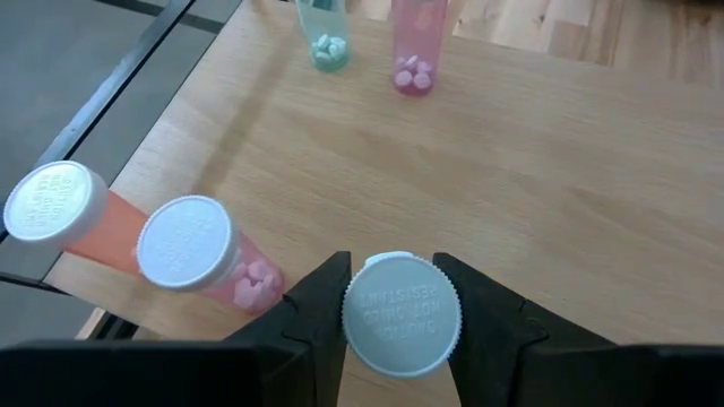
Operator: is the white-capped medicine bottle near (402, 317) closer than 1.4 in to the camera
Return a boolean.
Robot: false
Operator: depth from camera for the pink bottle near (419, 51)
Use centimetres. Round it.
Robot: 17 cm
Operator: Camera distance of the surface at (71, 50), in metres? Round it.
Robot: 1.67 m
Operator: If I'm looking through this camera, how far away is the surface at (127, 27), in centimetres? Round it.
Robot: 170 cm
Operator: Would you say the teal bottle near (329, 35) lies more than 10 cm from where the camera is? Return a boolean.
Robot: true
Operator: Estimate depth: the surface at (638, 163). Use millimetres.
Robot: 161 mm
